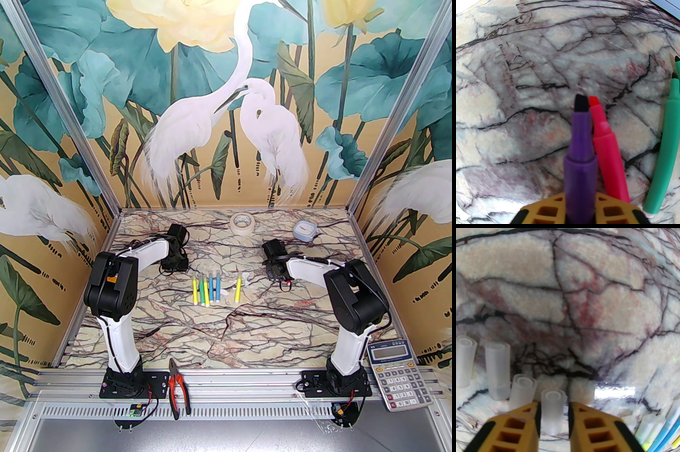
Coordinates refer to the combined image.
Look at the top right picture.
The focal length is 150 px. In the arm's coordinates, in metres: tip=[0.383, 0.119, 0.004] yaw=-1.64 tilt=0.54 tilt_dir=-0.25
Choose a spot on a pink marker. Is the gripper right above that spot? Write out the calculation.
Pink marker: pixel (608, 153)
Going straight down, the gripper lands at: (584, 186)
Gap right in the image ≈ 0.013 m
Gap up in the image ≈ 0.025 m
Image right, in the arm's axes = (cos(yaw), sin(yaw)) = (cos(-1.64), sin(-1.64)) = (-0.069, -0.998)
Image up, in the arm's axes = (-sin(yaw), cos(yaw)) = (0.998, -0.069)
Move = gap right × image right + gap up × image up = 0.013 × (-0.069, -0.998) + 0.025 × (0.998, -0.069) = (0.024, -0.015) m
Goal = tip + move = (0.383, 0.119) + (0.024, -0.015) = (0.407, 0.104) m
Distance to move = √(0.024² + (-0.015)²) = 0.028 m
Lined up (within 0.02 m)? 0.028 ≥ 0.02, so no
